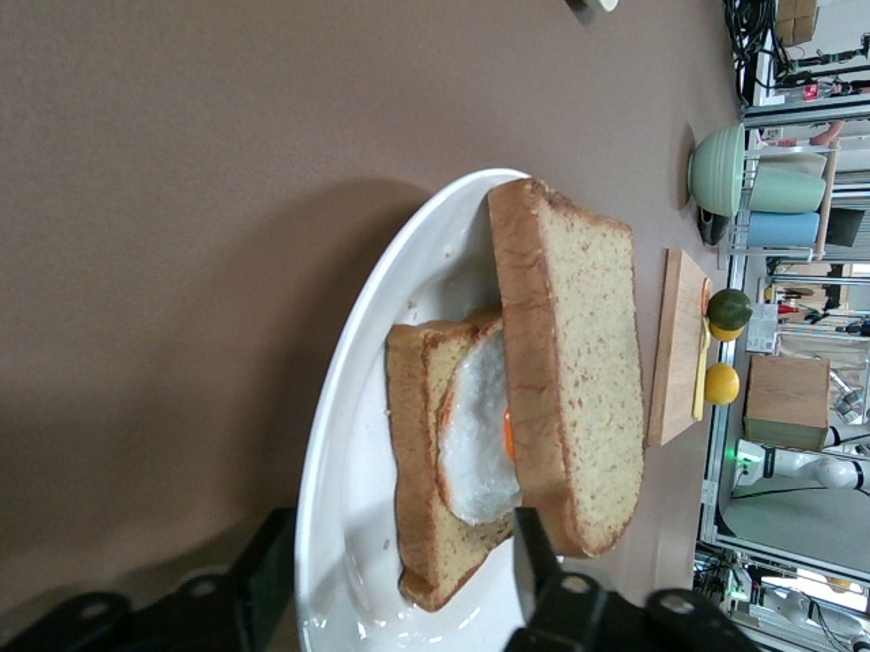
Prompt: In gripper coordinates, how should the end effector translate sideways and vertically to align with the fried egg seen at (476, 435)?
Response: 2.4 centimetres right / 2.1 centimetres up

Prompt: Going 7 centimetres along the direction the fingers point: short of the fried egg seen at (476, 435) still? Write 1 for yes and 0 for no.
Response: 0

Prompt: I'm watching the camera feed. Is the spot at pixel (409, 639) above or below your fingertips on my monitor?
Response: below

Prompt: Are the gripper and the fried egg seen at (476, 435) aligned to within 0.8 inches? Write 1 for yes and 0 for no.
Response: 0

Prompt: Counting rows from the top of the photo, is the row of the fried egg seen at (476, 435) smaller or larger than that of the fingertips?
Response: smaller

